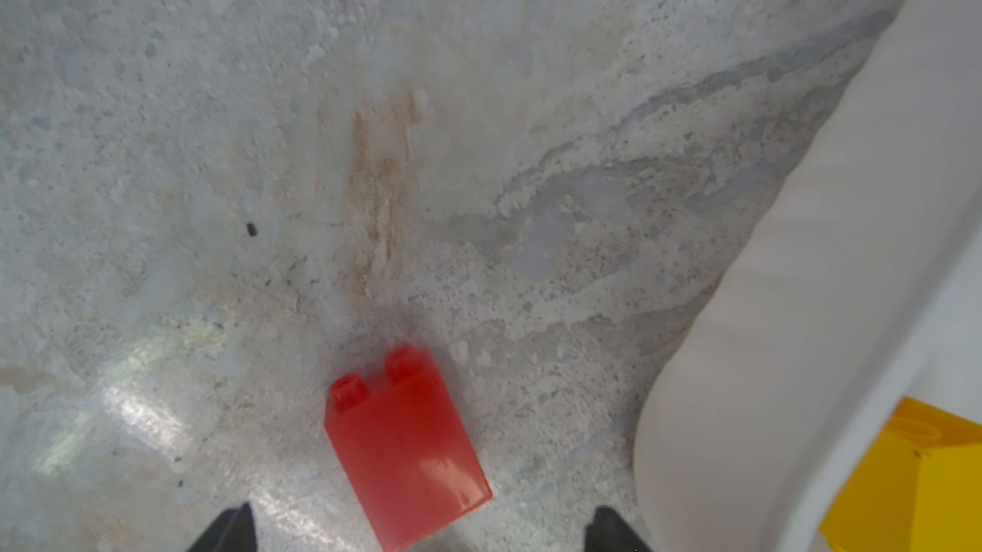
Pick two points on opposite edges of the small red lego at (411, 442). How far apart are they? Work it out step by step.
Physical size ≈ 3.1 cm
Edges: (346, 474), (461, 419)
Apparent size = √((461 − 346)² + (474 − 419)²) = 127 px
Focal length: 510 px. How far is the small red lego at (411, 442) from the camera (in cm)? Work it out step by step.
Distance = focal length × physical size ÷ apparent size = 510 × 3.1 ÷ 127 = 12.4 cm
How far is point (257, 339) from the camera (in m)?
0.14
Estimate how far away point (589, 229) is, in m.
0.15
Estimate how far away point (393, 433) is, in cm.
12.9
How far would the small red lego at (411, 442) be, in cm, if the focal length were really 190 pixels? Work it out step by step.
Distance = focal length × physical size ÷ apparent size = 190 × 3.1 ÷ 127 = 4.6 cm
